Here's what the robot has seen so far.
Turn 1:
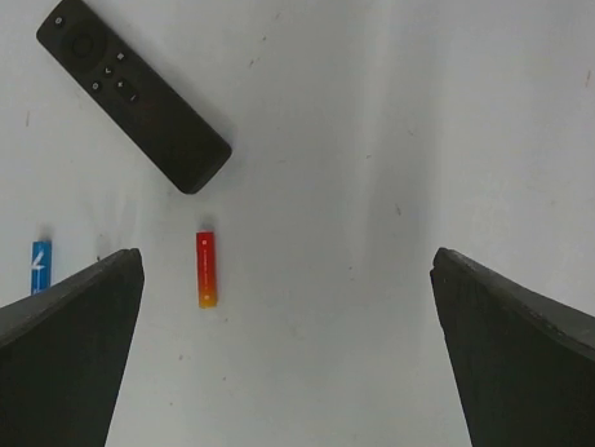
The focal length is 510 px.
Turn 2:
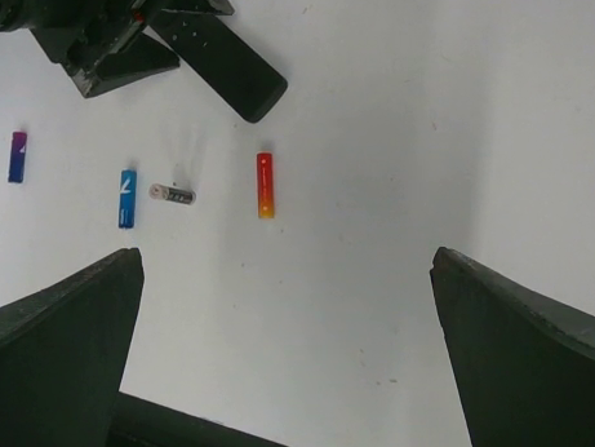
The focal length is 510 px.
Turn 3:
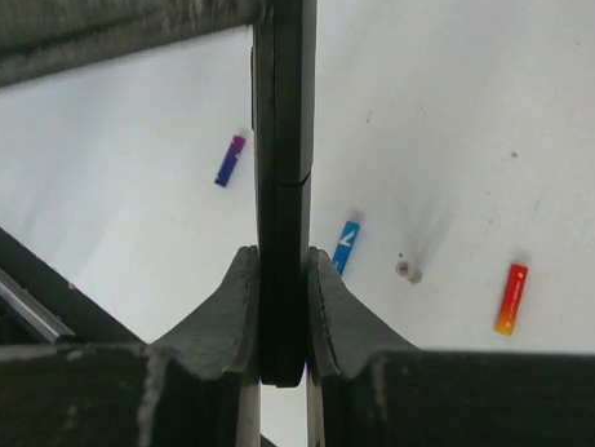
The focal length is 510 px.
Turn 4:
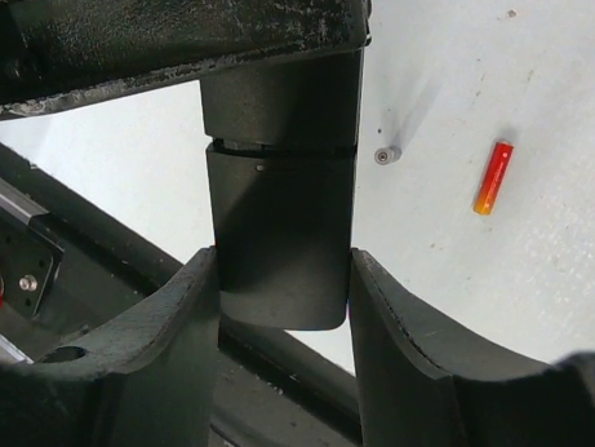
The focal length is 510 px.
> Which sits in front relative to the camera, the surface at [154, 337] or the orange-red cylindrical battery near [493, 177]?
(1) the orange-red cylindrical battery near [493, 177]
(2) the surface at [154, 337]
(2)
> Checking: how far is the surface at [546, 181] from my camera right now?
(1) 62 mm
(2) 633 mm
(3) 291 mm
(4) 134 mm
(3)
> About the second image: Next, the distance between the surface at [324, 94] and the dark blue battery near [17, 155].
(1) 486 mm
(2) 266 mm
(2)
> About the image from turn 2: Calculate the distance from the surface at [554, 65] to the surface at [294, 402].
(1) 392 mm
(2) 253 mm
(2)
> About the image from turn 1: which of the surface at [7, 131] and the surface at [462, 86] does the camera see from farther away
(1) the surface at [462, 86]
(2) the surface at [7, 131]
(2)
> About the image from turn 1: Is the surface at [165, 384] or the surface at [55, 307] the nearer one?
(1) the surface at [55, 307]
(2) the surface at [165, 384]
(1)
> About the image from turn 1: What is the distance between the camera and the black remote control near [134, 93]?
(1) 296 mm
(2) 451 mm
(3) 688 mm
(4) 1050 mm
(1)
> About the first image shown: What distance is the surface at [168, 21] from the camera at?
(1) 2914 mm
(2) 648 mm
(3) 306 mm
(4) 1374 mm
(3)
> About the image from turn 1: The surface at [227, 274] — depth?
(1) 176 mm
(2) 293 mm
(2)
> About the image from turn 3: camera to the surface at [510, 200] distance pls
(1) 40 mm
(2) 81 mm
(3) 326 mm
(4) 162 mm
(3)
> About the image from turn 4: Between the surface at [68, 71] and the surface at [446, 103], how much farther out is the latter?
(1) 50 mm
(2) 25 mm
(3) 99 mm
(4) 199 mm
(4)
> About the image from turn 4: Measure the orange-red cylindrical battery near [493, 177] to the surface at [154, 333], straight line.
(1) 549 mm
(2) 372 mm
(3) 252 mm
(3)
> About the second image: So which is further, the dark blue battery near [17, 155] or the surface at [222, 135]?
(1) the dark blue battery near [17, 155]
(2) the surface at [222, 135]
(1)
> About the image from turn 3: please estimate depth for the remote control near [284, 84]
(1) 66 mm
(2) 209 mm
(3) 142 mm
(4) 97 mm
(4)
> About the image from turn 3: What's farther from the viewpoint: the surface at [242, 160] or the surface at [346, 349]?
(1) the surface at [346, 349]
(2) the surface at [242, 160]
(2)
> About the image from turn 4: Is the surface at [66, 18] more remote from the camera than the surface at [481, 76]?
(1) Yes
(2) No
(2)
